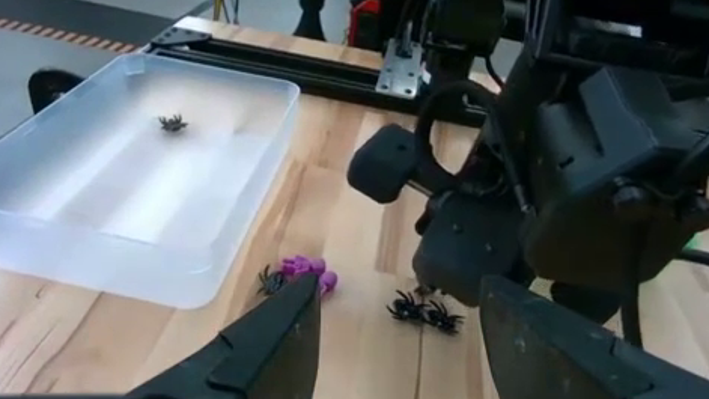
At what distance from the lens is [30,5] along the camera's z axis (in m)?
2.795

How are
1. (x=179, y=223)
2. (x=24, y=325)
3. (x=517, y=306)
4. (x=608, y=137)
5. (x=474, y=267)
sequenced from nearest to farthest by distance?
1. (x=517, y=306)
2. (x=608, y=137)
3. (x=474, y=267)
4. (x=24, y=325)
5. (x=179, y=223)

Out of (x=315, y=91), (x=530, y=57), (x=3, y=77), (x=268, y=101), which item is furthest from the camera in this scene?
(x=3, y=77)

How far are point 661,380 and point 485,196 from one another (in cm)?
20.6

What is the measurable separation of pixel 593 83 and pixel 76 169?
16.56 inches

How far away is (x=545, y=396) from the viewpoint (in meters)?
0.076

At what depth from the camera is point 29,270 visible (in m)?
0.339

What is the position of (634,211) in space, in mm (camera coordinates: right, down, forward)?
(96, 4, 165)

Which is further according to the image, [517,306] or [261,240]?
[261,240]

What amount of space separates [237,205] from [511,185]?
19.6 cm

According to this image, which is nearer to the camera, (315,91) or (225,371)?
(225,371)

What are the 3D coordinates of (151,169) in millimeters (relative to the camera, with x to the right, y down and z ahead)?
(-189, -28, 454)

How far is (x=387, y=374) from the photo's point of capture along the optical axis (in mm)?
321

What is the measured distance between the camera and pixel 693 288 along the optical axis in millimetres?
429

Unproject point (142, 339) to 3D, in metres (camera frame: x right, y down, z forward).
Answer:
(-0.139, 0.092, 0.316)

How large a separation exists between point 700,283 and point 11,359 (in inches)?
21.36

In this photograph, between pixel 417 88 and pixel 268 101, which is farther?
pixel 417 88

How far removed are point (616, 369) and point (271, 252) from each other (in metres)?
0.347

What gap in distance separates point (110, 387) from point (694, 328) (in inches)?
17.16

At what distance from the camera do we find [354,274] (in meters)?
0.388

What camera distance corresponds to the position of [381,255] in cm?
40.9

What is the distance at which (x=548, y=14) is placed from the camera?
19.5 centimetres

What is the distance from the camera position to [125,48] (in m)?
2.542
